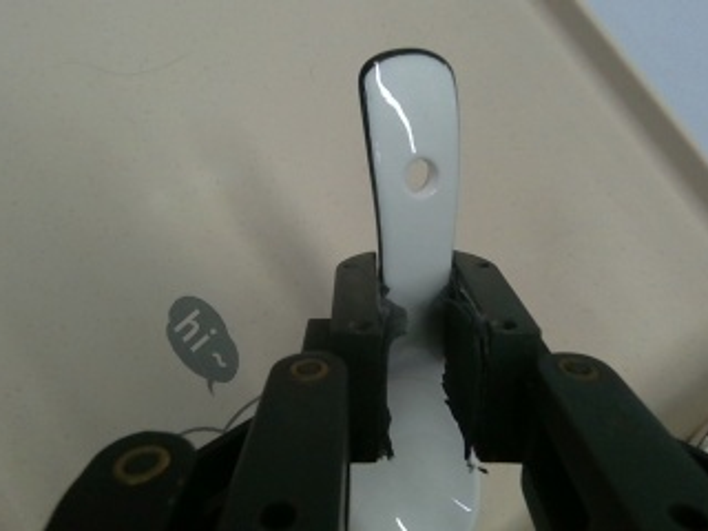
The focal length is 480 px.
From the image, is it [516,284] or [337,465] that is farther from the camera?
[516,284]

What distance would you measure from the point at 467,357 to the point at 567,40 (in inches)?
6.19

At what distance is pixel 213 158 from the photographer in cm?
17.5

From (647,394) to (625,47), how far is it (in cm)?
13.6

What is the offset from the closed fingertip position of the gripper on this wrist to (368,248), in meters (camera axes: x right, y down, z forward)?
(-0.008, -0.012, 0.058)

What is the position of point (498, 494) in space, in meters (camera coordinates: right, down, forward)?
(0.048, 0.076, 0.156)

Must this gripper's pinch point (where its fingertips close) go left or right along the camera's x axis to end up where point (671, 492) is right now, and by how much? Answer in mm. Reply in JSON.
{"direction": "right", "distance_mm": 20}

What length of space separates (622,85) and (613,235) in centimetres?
5.8

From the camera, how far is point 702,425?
0.491 feet

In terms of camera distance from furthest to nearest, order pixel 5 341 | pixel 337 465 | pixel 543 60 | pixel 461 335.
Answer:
pixel 543 60
pixel 5 341
pixel 461 335
pixel 337 465

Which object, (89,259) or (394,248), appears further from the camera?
(89,259)

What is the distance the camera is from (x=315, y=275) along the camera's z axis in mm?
168

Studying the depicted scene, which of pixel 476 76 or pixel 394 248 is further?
pixel 476 76

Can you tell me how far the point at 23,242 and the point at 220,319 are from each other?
7.3 cm

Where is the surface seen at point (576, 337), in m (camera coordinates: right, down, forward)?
(0.078, 0.025, 0.166)

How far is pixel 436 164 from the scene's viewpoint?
86mm

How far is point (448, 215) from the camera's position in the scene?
0.295ft

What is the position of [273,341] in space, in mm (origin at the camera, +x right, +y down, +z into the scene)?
(-27, 26, 164)

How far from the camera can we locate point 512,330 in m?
0.075

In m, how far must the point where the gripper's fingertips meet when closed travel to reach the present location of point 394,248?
0.023

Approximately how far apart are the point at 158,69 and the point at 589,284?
0.578ft

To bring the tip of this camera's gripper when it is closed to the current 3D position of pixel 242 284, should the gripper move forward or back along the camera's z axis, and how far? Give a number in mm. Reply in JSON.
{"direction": "forward", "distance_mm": 55}

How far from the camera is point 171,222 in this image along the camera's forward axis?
0.170 metres

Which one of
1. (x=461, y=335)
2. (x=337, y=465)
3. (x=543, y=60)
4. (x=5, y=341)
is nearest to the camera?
(x=337, y=465)

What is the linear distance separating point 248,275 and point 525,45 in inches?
5.40

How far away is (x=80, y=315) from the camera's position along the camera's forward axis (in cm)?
16.4

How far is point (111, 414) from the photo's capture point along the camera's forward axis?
159mm
